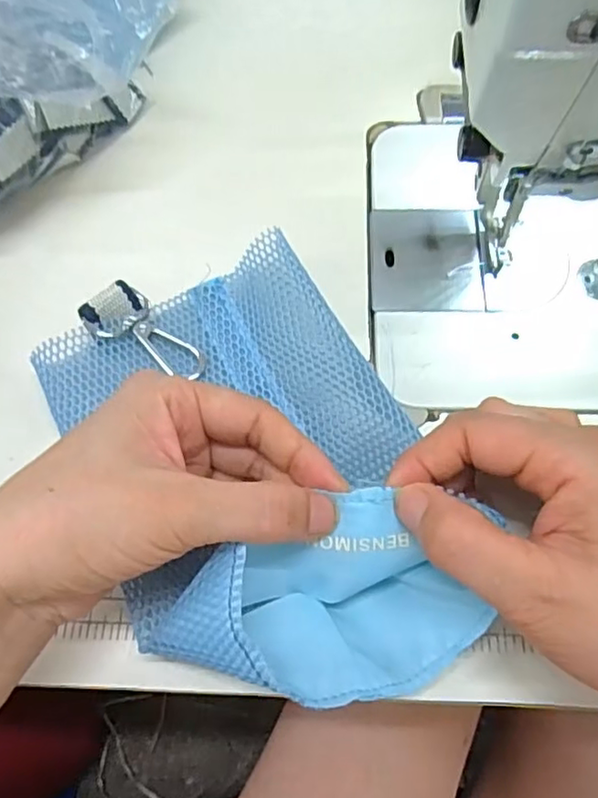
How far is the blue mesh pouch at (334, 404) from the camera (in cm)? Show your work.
Endpoints: (79, 327), (261, 686)
Actual size ≈ 16.5 cm
Apparent size = √((261 − 79)² + (686 − 327)²) = 402 px
Focal length ≈ 590 px
Depth = focal length × actual size / apparent size = 590 × 16.5 / 402 = 24.2 cm
